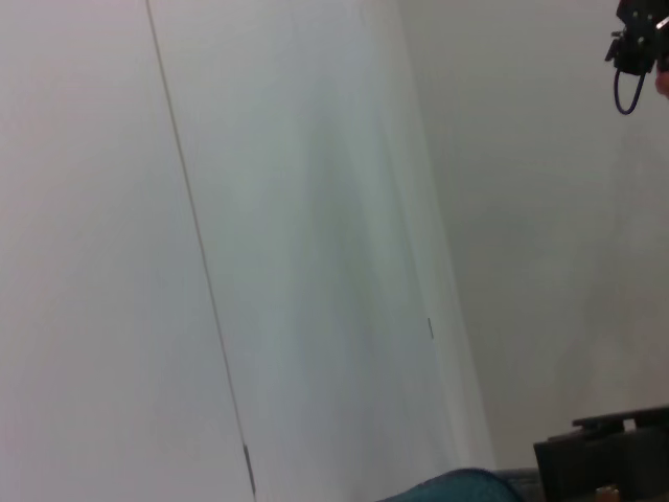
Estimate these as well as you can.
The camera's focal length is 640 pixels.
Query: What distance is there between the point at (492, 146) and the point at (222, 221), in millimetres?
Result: 1083 mm
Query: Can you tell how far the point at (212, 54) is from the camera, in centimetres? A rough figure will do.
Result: 65 cm
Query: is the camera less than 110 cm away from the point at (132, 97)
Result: Yes
